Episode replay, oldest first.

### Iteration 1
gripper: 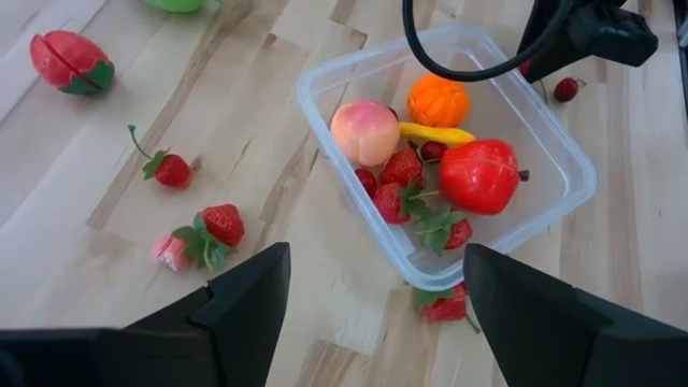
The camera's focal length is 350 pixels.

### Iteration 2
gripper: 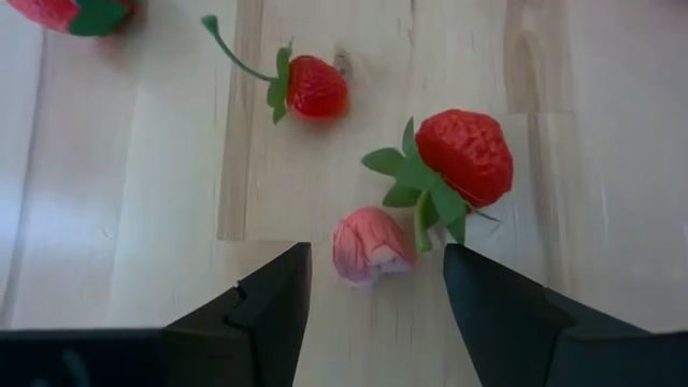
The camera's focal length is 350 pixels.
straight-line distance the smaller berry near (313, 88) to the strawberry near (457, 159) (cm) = 5.6
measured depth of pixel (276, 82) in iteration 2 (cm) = 12.2
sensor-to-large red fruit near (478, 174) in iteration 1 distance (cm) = 25.5
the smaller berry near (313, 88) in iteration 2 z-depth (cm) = 12.2
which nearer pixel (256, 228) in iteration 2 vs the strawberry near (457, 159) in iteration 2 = strawberry near (457, 159) in iteration 2
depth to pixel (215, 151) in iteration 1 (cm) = 28.0
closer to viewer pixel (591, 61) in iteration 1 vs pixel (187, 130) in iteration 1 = pixel (187, 130) in iteration 1
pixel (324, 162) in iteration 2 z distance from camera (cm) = 13.4
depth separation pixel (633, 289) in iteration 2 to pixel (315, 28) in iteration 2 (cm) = 3.6
